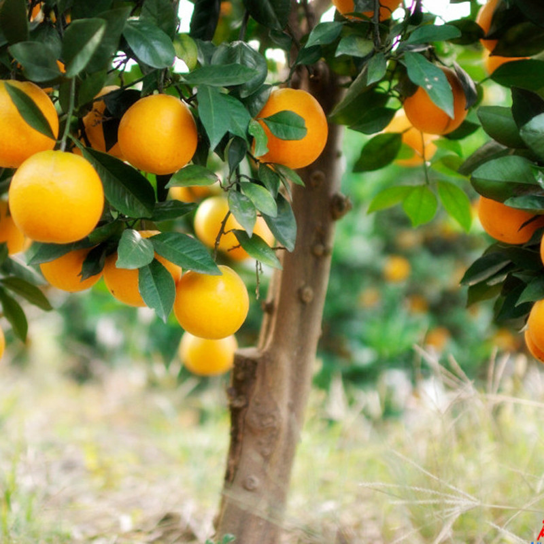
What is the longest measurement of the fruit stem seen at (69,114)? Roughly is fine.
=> 6 cm
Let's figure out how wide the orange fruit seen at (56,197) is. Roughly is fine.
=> 8 cm
